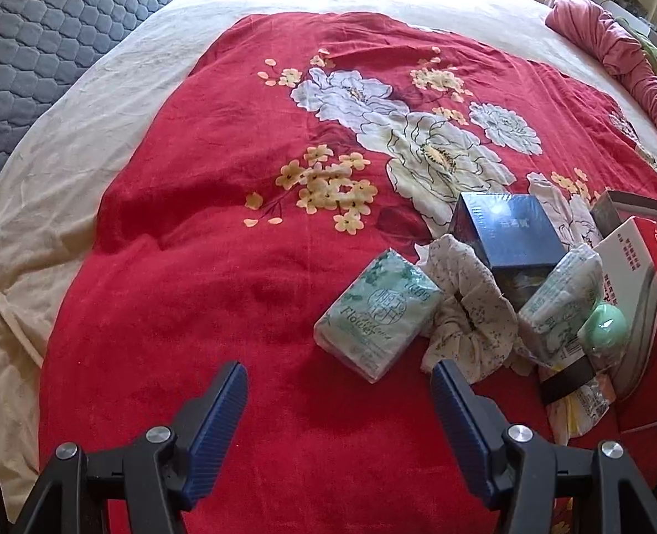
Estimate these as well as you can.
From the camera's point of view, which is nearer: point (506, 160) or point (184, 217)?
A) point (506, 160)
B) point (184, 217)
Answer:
B
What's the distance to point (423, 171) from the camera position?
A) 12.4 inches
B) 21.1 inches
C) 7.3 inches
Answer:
A
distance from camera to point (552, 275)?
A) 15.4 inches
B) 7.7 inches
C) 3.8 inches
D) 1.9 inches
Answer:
B
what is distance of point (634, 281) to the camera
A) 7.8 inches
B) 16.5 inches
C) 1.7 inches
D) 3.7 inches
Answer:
A
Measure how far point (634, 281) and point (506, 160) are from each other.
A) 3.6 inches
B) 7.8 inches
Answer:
B
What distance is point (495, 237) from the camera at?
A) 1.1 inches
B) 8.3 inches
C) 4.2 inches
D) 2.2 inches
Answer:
B
